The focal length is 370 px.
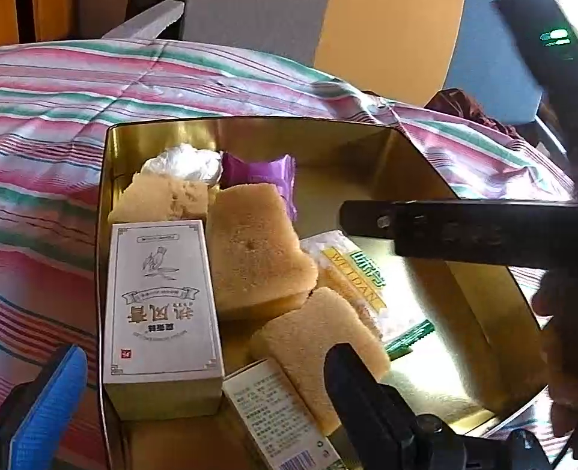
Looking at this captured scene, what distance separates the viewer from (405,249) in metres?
0.133

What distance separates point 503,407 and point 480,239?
197mm

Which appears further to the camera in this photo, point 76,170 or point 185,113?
point 185,113

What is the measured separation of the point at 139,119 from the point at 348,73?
748 millimetres

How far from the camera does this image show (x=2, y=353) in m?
0.160

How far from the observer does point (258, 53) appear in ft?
1.606

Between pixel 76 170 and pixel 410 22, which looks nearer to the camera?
pixel 76 170

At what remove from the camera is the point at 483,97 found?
3.132 ft

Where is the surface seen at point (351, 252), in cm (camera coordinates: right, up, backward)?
(4.3, -1.2, -25.4)

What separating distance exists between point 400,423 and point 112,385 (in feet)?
0.366

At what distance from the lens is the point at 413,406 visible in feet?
0.705

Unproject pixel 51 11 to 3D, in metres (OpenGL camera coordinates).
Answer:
(-0.704, 0.740, -0.843)

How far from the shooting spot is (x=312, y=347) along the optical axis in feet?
0.582

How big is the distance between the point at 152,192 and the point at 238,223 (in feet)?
0.239

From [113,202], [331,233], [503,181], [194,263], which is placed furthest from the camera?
[503,181]

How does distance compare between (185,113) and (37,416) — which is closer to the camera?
(37,416)

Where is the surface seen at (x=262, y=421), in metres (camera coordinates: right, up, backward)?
(-0.009, -0.082, -0.150)

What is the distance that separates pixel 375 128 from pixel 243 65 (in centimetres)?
23.8

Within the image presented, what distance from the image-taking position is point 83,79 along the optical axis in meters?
0.400

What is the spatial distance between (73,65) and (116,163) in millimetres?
288

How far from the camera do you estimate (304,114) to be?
1.441ft

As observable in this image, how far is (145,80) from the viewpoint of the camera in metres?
0.420

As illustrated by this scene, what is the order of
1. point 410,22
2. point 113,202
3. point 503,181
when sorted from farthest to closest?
point 410,22 → point 503,181 → point 113,202
